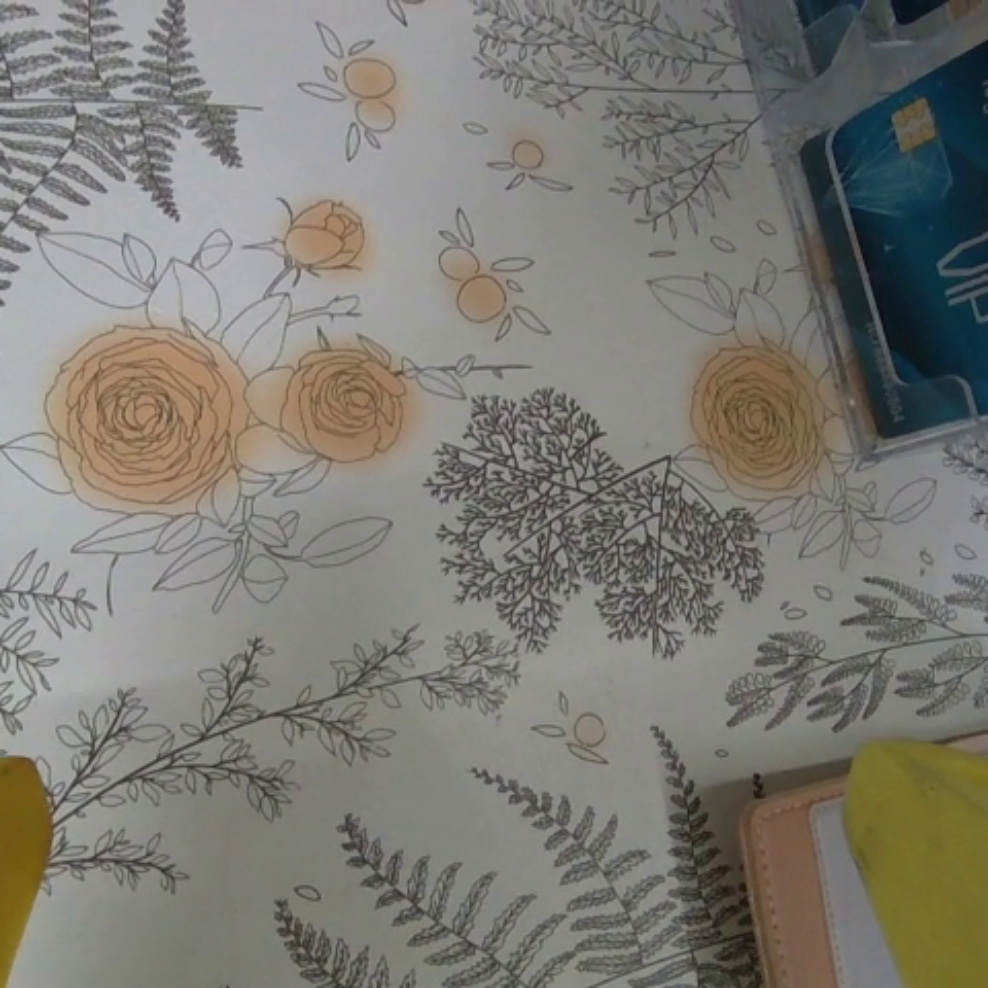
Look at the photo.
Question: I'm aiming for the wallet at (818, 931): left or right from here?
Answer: right

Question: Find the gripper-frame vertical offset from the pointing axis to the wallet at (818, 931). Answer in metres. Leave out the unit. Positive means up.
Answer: -0.083

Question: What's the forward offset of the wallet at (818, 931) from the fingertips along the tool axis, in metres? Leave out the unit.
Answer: 0.041

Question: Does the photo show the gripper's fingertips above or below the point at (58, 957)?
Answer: above

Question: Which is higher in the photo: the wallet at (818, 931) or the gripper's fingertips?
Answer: the gripper's fingertips

